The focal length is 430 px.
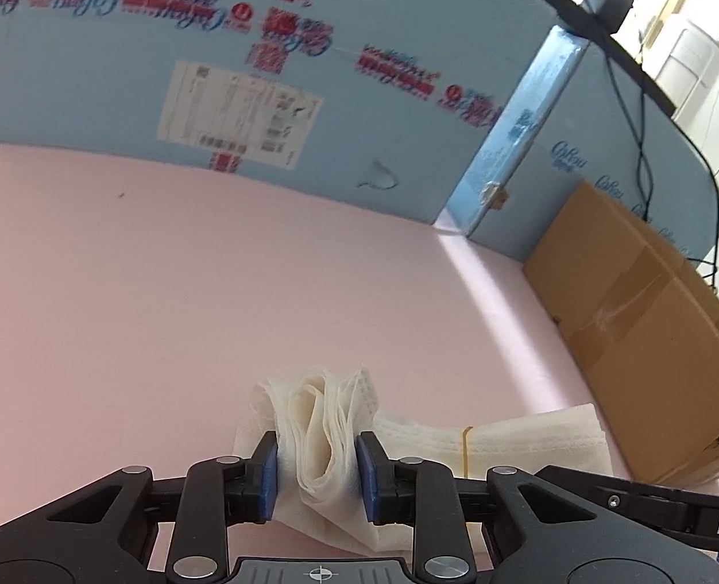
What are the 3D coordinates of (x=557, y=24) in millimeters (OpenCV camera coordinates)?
(221, -298, 369)

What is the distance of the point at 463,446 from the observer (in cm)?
16.2

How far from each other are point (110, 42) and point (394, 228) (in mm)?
318

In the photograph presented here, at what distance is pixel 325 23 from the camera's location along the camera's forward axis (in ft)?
1.00

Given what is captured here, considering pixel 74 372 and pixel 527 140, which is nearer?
pixel 74 372

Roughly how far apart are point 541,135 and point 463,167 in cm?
10.1

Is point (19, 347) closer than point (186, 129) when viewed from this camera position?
Yes

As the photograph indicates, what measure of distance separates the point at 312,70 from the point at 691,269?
0.62 meters

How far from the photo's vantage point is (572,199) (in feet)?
1.48

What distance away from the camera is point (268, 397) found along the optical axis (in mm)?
143

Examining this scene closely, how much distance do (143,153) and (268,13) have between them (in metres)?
0.16

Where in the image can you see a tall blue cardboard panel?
(265, 85)

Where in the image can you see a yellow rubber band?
(464, 441)

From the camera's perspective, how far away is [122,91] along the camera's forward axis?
0.954 ft

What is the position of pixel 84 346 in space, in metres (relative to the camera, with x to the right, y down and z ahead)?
(-0.138, 0.025, 0.184)

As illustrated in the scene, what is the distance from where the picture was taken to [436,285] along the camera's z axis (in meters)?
0.38

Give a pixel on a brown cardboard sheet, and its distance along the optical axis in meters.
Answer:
[655, 344], 0.315 meters

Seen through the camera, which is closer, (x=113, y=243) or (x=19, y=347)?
(x=19, y=347)

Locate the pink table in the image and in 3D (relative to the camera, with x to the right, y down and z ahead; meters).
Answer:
(92, 286), at (-0.153, -0.006, 0.214)

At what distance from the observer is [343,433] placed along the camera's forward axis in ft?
0.43

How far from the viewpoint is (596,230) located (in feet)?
1.33

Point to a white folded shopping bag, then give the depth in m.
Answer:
(523, 441), 0.167 m
